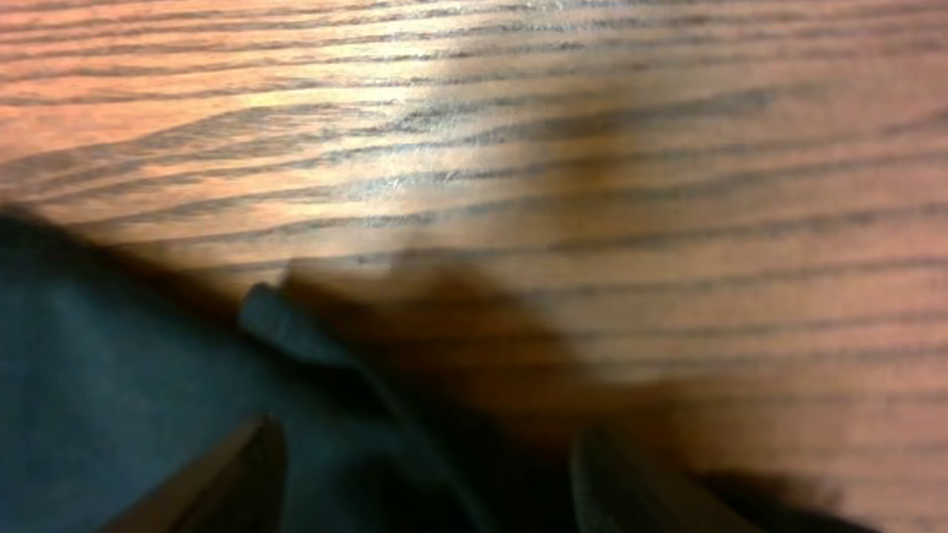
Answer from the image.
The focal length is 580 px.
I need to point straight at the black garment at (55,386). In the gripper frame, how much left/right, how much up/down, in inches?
left: 3.7 inches / down: 1.0 inches
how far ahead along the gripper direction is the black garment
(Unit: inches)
1.7 inches
